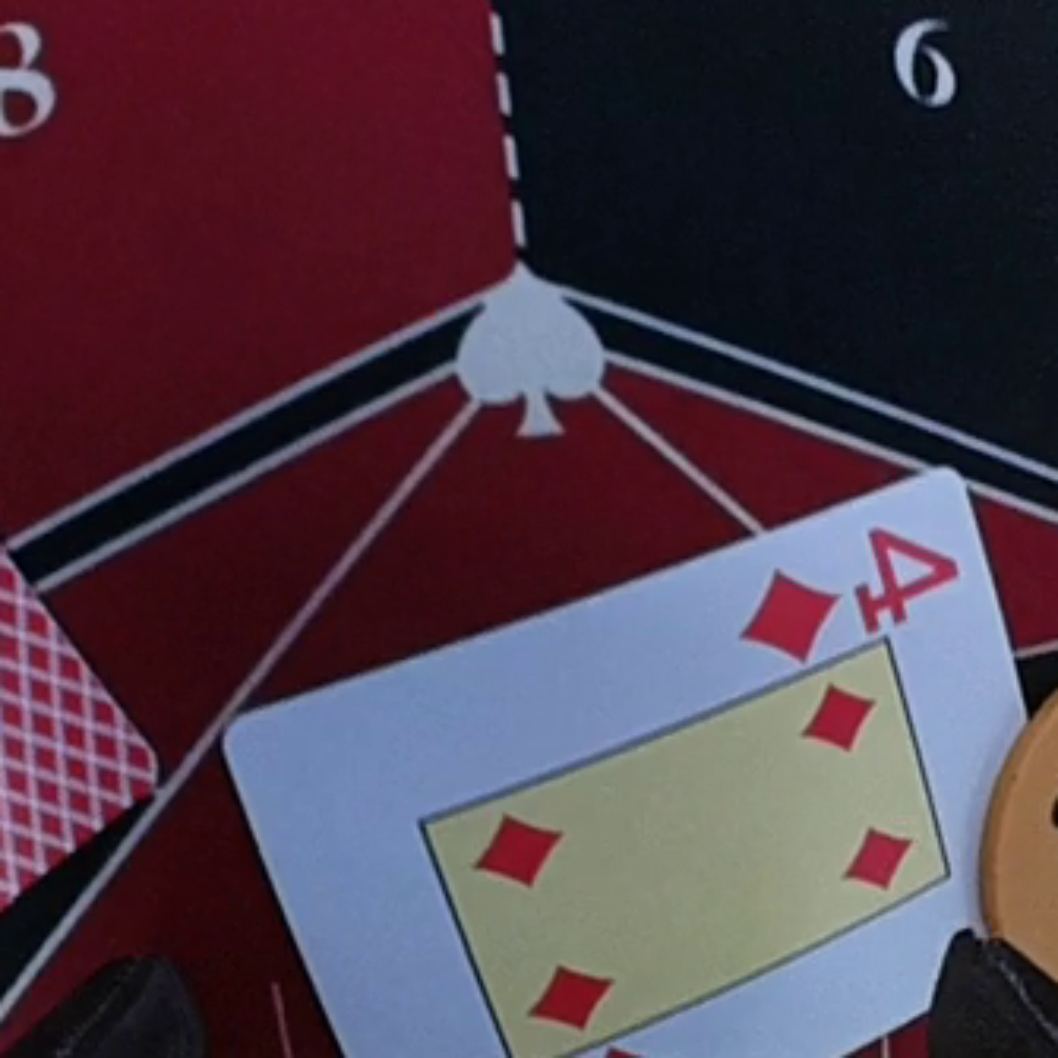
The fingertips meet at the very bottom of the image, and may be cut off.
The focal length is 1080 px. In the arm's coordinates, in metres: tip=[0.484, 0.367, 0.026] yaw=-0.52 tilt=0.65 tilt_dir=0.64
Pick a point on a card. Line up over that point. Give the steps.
Card: at (623, 857)
Going straight down, the gripper lands at: (524, 980)
Offset right in the picture ≈ 0.011 m
Offset up in the picture ≈ 0.013 m
Picture right, in the arm's axes = (cos(yaw), sin(yaw)) = (cos(-0.52), sin(-0.52)) = (0.868, -0.497)
Picture up, in the arm's axes = (-sin(yaw), cos(yaw)) = (0.497, 0.868)
Move = offset right · picture right + offset up · picture up = 0.011 · (0.868, -0.497) + 0.013 · (0.497, 0.868) = (0.016, 0.006) m
Target = tip + move = (0.484, 0.367) + (0.016, 0.006) = (0.500, 0.373) m
Length of the move = √(0.016² + 0.006²) = 0.017 m
Lined up already (within 0.02 m)? 0.017 < 0.02, so yes
